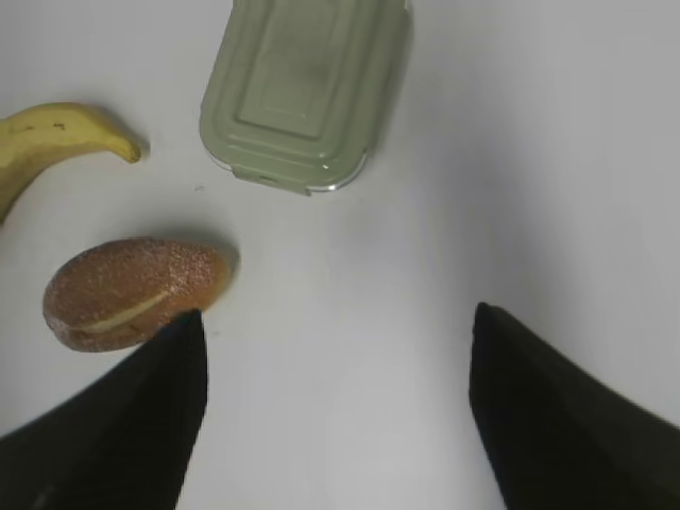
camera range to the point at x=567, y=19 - 34.3 centimetres
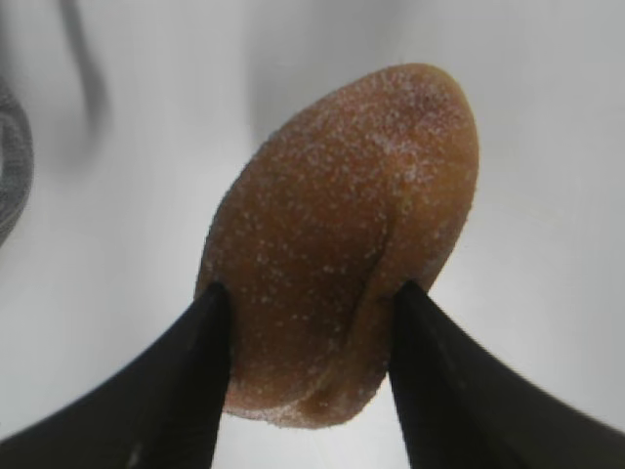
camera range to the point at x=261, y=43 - 23.1 centimetres
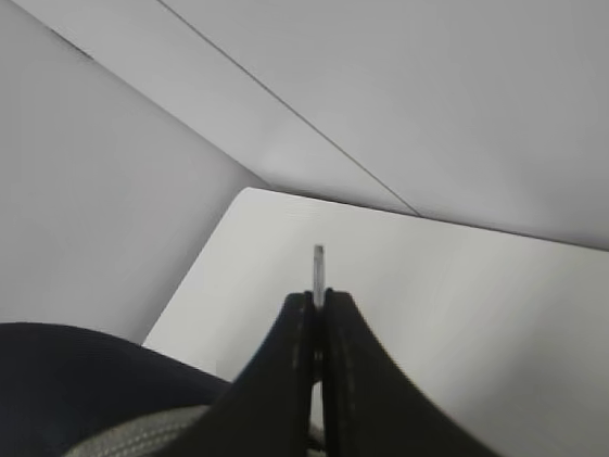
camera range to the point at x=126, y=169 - 71.4 centimetres
